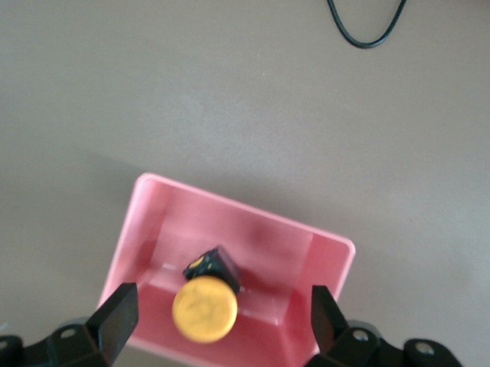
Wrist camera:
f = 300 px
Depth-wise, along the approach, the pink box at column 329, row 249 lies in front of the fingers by 51 mm.
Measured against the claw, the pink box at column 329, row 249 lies right.
